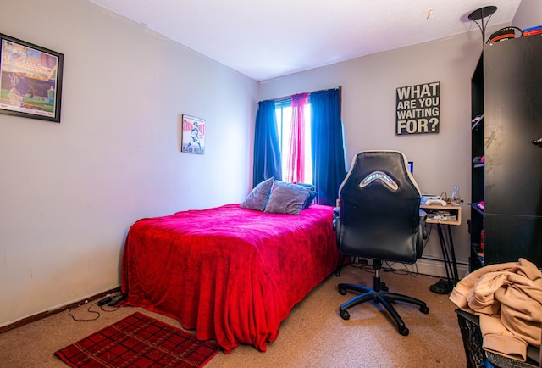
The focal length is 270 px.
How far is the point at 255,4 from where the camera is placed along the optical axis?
7.62 ft

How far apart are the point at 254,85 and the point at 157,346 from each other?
3.59 meters

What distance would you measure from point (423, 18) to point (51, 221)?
3620 mm

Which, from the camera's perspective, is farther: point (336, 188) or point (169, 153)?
point (336, 188)

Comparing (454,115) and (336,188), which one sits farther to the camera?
(336,188)

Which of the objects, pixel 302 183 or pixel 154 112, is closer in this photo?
pixel 154 112

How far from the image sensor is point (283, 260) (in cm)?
195

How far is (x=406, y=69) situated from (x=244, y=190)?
2.59 m

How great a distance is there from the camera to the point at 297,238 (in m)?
2.20

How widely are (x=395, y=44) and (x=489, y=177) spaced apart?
6.64 feet

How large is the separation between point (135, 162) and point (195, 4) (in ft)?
4.94

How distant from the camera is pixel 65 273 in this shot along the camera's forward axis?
7.01 feet

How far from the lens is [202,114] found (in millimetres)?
3297

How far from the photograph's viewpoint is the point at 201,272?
1758 millimetres

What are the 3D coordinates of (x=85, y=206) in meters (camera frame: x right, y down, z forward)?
(-1.53, 0.19, 2.23)

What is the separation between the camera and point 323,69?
11.9 ft

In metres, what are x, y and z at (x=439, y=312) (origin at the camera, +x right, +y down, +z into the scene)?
(1.32, 1.00, 2.10)

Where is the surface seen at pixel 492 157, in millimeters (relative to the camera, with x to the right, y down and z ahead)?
(1399, -169, 1702)

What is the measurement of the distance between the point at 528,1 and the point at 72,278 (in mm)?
4217

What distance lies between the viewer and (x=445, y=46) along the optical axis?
2.86 m

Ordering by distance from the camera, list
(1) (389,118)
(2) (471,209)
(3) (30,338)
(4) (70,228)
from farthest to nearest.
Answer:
(1) (389,118) → (2) (471,209) → (4) (70,228) → (3) (30,338)

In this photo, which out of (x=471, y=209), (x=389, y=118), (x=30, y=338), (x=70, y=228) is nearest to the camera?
(x=30, y=338)

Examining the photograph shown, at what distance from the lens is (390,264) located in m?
3.18
